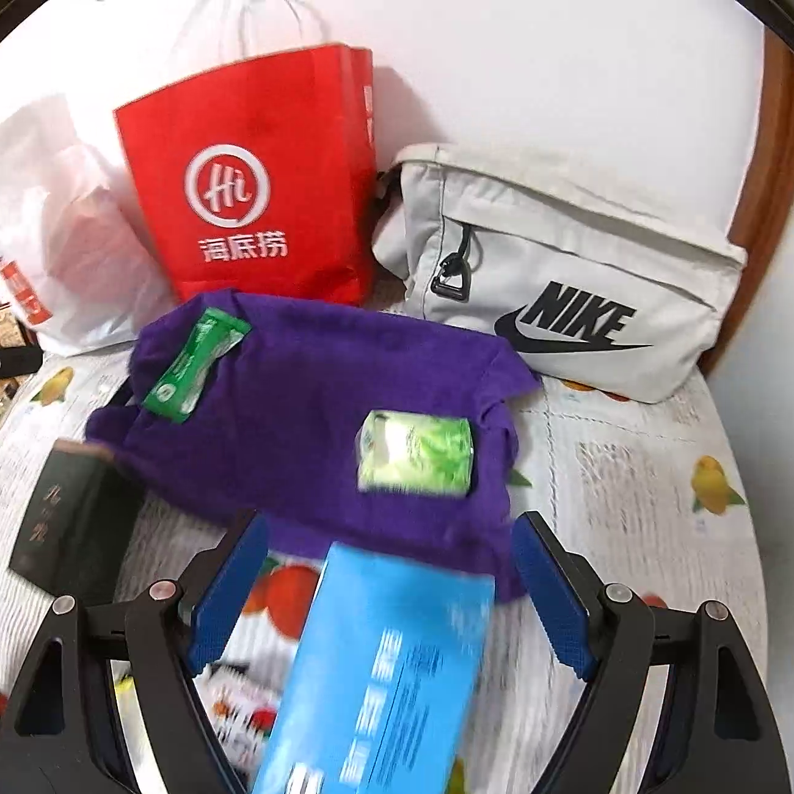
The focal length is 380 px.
To carry the long green sachet located at <196, 366> over to the grey Nike pouch, should the arm head toward the right side of the frame?
Answer: yes
Measuring each object's horizontal distance from the right edge of the image, which is farther, the grey Nike pouch or the long green sachet located at <196, 366>?
Answer: the long green sachet
When adding a border on one side to centre the red paper bag located at <254, 183>, which side gets the border, left or right?
Answer: left
